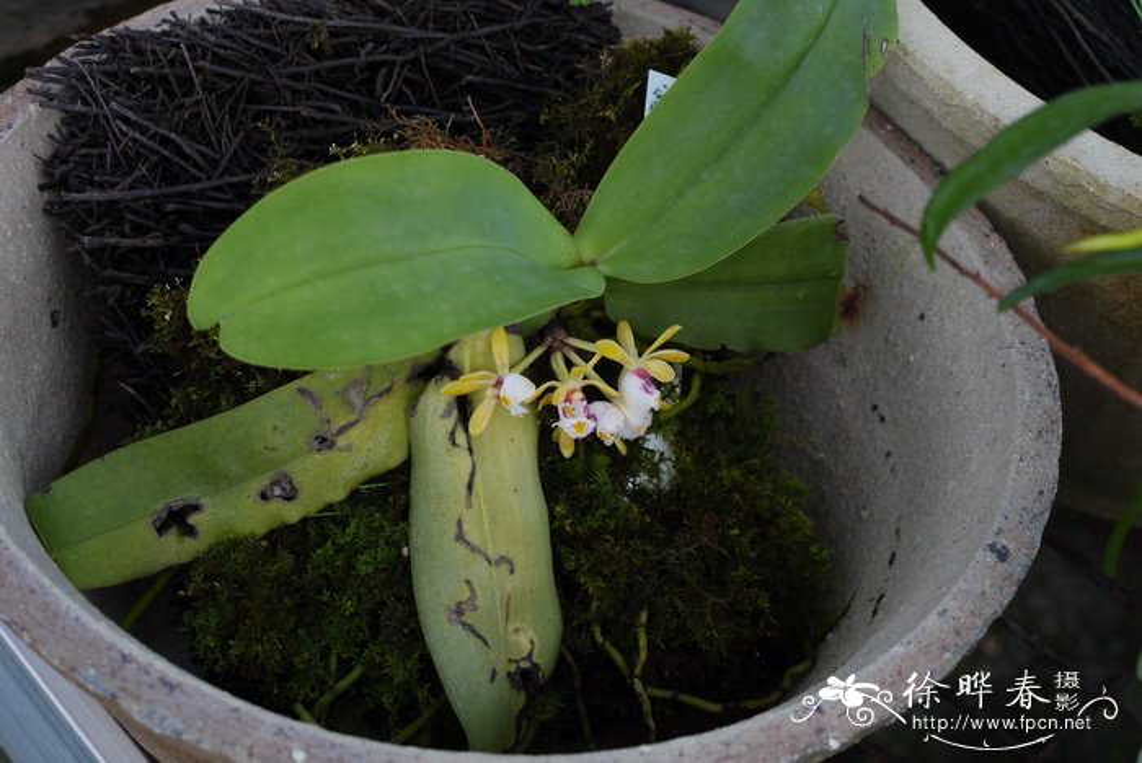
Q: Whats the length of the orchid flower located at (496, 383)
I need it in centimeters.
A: 2.0 centimeters
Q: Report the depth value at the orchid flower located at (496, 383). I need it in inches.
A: 13.4 inches
